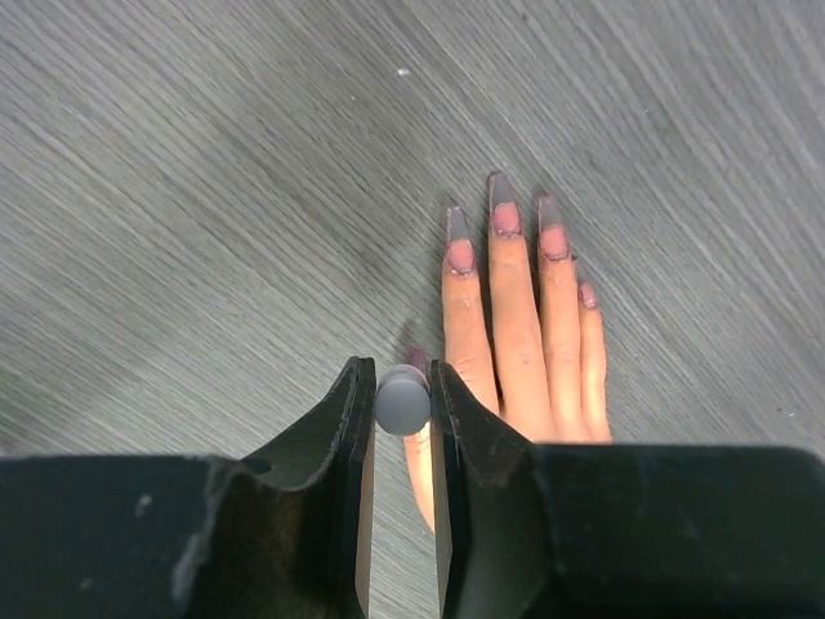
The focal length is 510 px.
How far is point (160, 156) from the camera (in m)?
0.169
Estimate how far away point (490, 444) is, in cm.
8.4
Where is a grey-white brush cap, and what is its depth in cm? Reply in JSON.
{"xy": [402, 399], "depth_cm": 14.2}
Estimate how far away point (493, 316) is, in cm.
18.7
